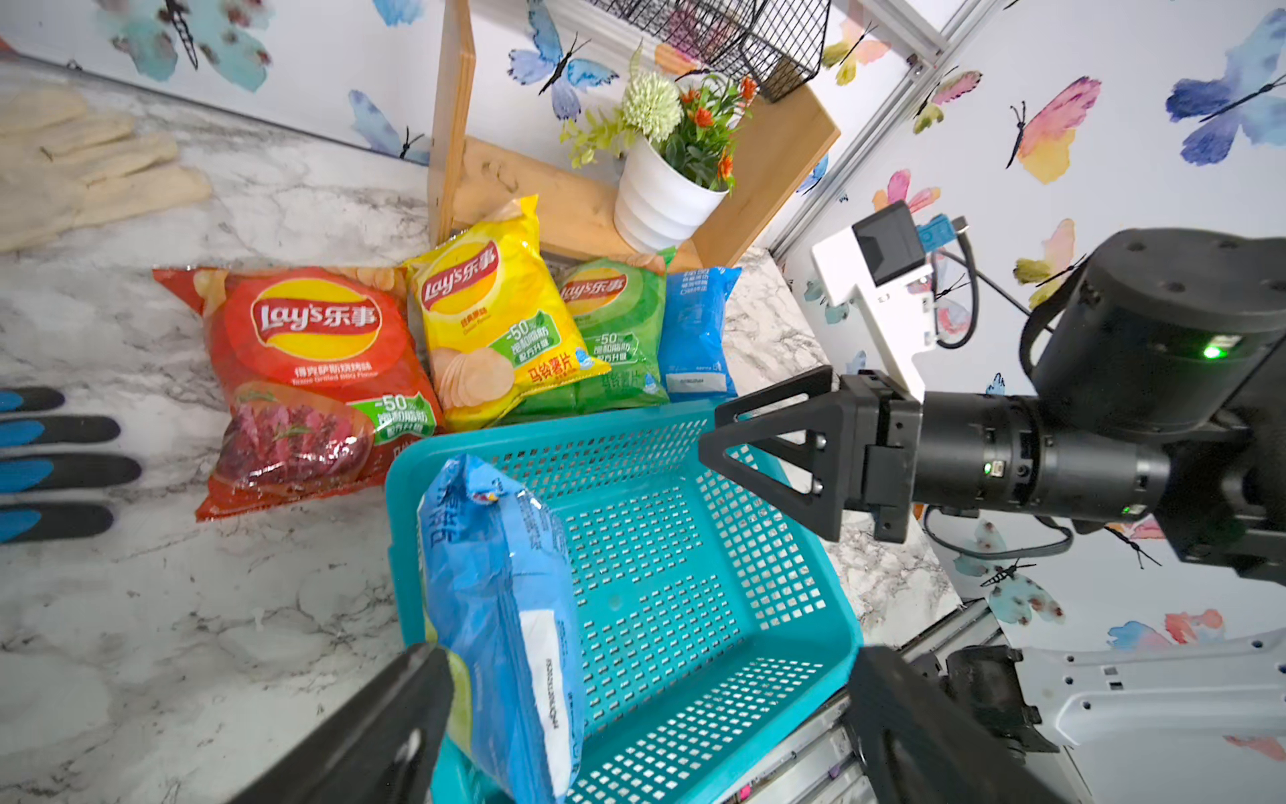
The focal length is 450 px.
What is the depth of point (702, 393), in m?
0.476
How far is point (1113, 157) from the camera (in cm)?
60.1
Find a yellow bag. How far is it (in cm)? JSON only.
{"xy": [506, 344], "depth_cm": 38.6}
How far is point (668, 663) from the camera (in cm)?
41.8
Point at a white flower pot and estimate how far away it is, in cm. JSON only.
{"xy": [663, 205], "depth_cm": 51.9}
